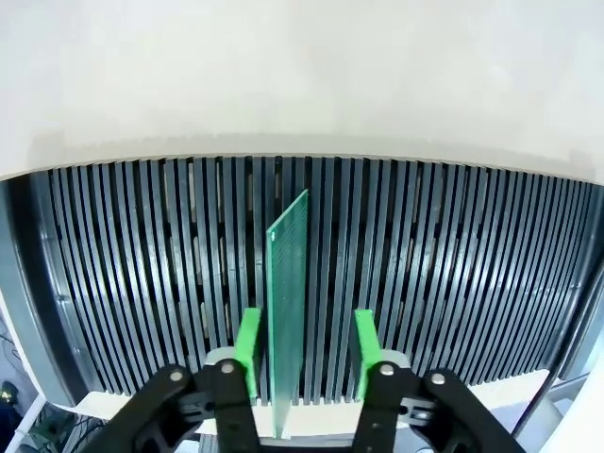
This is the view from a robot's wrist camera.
Input: I want to know how far the slotted rack at (454,263) is from the camera. Roughly is fine. Reply in plain English.
Output: Close to 20 cm.
Input: What's the depth to the point at (277,164)? Roughly is fine. Reply in plain English.
Output: Somewhere near 18 cm.
Input: How far is the point at (413,244) from where the picture was taken? Roughly is fine. Reply in plain English.
Output: The depth is 20 cm.
Input: The point at (175,272) is how far from the camera? Roughly is fine. Reply in plain English.
Output: Maybe 19 cm.
